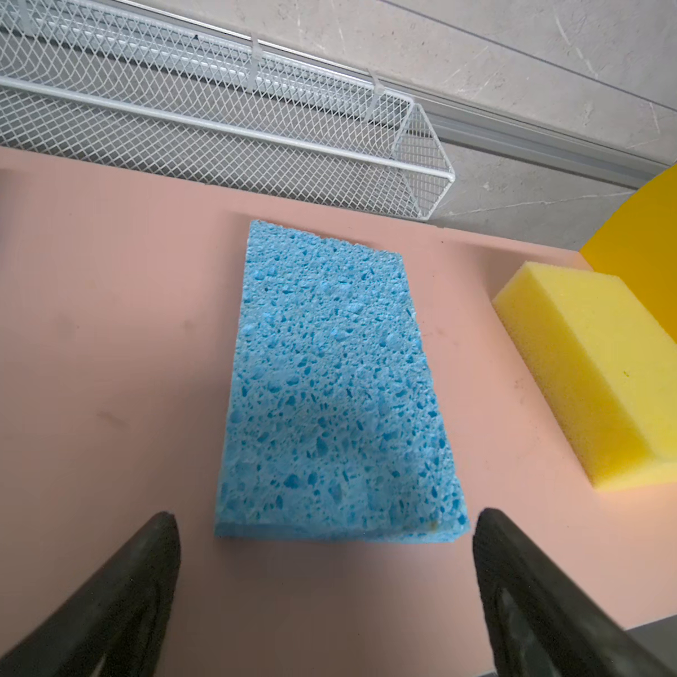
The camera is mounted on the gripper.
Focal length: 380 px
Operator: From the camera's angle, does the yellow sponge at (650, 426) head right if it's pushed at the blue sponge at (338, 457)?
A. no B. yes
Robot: A
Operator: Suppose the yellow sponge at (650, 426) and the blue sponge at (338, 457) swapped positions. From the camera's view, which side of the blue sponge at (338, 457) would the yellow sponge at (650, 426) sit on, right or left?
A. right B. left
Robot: B
